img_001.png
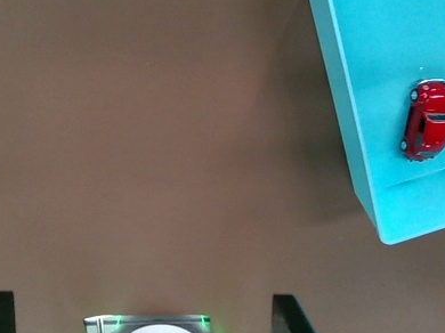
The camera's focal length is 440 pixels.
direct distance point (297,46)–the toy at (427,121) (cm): 18.6
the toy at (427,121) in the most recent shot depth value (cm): 56.6
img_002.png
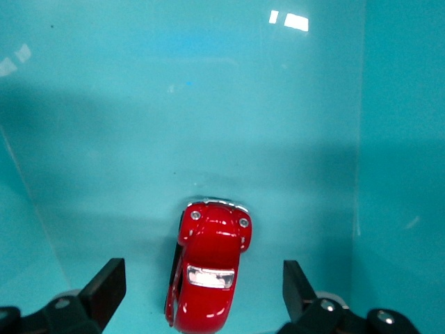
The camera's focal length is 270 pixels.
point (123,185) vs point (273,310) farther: point (273,310)
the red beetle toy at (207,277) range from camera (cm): 16.3
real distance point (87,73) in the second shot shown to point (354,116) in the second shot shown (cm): 16.6
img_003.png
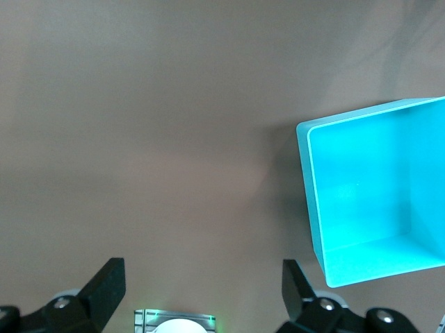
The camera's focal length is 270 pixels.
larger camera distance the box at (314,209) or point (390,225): point (390,225)
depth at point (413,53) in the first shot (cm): 56.1
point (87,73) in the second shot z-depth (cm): 15.0
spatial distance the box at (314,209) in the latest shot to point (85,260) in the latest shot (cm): 50.9
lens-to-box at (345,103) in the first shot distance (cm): 50.0
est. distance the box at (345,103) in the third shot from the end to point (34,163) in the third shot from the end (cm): 39.3
